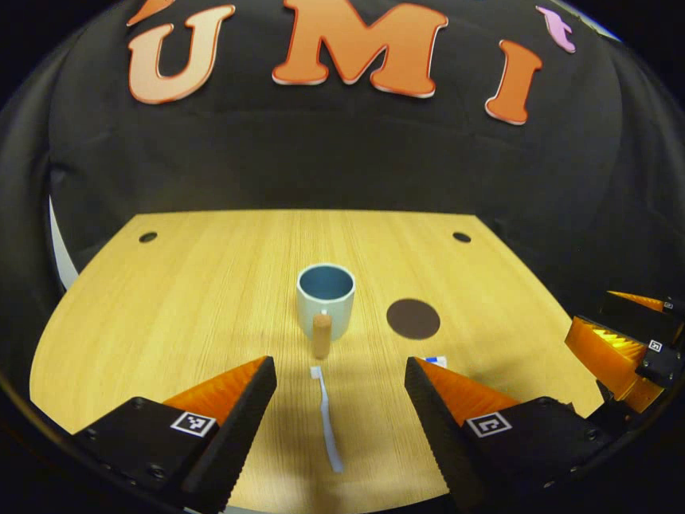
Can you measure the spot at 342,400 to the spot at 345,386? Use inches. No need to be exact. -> 1 inch.
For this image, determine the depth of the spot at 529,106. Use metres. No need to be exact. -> 0.43 metres.
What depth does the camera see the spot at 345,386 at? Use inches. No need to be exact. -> 12 inches.
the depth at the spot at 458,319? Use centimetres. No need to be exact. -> 43 centimetres.
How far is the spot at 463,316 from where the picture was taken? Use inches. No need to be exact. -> 17 inches.
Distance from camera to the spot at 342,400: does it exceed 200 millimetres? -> Yes.
